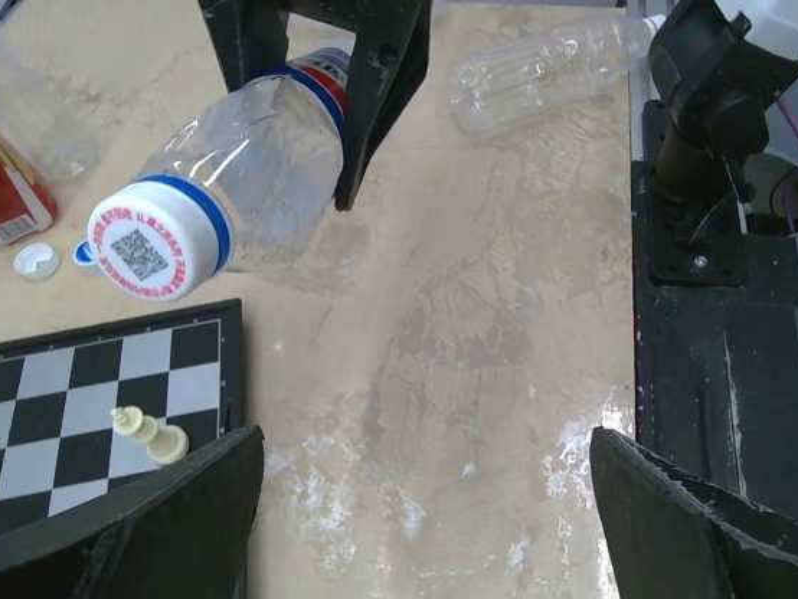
Compared to 2 centimetres, is the white cap near x=160, y=238 wider? Yes.
Depth check: which is nearer the camera, the chessboard or the white cap near x=160, y=238? The white cap.
